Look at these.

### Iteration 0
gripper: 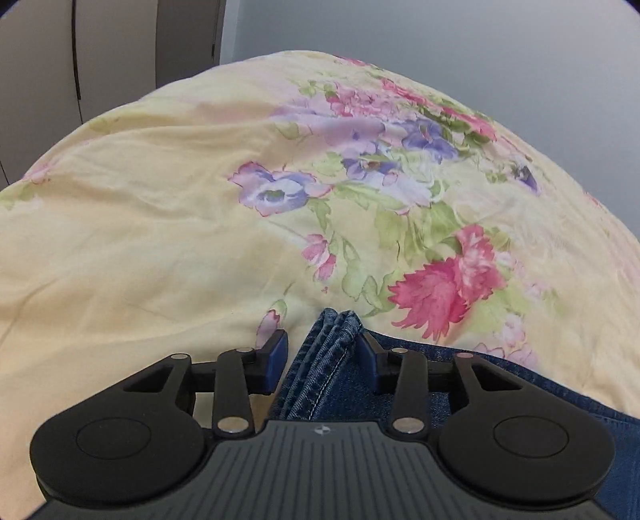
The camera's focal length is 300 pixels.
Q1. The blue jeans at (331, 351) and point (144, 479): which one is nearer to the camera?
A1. Point (144, 479).

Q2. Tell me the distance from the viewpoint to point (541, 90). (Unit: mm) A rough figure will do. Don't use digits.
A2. One thousand sixty millimetres.


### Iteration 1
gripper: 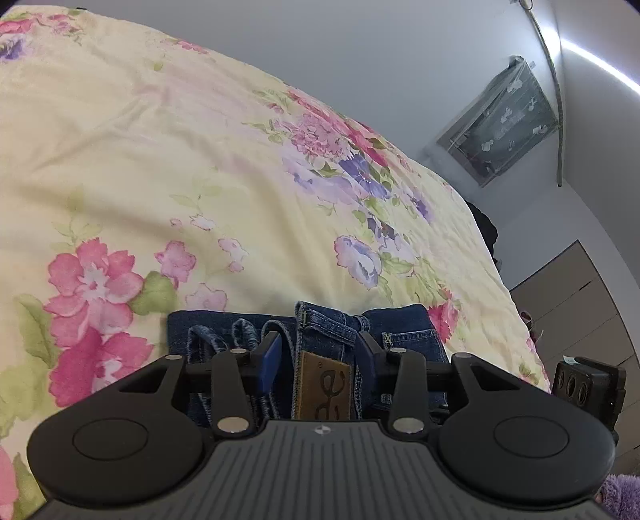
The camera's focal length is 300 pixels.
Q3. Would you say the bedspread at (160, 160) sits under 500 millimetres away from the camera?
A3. Yes.

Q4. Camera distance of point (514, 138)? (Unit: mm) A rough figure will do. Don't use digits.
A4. One thousand nine hundred sixty millimetres.

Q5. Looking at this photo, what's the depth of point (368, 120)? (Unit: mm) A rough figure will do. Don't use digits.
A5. One thousand seven hundred twenty-five millimetres.

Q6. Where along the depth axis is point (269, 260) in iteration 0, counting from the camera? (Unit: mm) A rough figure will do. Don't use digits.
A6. One hundred sixty-four millimetres.

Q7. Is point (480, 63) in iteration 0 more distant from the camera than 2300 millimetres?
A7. No.

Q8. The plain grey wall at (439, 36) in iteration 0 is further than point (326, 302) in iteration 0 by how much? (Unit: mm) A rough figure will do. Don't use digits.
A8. One thousand forty-six millimetres.

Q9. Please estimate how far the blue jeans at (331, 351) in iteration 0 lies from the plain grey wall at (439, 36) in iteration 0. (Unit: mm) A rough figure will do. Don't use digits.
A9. One thousand eight hundred forty-four millimetres.

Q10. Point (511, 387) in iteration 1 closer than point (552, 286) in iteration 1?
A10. Yes.

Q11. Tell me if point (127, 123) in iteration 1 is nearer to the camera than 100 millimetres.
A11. No.

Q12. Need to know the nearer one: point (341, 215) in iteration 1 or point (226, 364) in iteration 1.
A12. Point (226, 364) in iteration 1.

